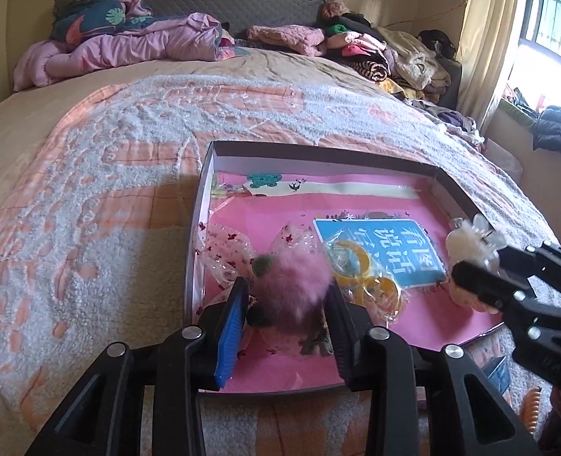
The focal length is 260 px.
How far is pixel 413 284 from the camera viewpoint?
7.52 inches

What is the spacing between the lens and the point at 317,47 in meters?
1.33

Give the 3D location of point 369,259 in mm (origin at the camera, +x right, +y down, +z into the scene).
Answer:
(67, 24, 183)

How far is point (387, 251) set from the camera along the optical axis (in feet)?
0.70

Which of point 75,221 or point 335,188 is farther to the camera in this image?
point 335,188

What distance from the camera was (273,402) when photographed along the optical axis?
0.389 feet

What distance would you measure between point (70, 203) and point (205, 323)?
8.99 inches

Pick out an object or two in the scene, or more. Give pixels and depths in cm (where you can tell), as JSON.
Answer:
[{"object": "bed", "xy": [97, 145], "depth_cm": 28.2}, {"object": "fluffy pink pompom", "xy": [288, 283]}, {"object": "shallow box", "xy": [325, 154], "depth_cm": 27.3}, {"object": "blue card", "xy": [385, 249], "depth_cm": 21.4}]

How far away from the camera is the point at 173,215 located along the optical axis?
210 mm

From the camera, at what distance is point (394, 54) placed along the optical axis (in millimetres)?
1261

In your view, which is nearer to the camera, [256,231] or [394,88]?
[256,231]

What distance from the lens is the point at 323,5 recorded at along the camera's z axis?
4.411 feet

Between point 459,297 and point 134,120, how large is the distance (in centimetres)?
48.8

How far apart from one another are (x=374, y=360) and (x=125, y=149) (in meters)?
0.35

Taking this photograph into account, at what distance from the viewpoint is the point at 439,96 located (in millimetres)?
1375

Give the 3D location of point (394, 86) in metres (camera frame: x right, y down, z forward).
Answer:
(0.722, -0.893, 1.325)

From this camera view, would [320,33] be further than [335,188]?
Yes

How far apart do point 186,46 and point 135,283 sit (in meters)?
1.06
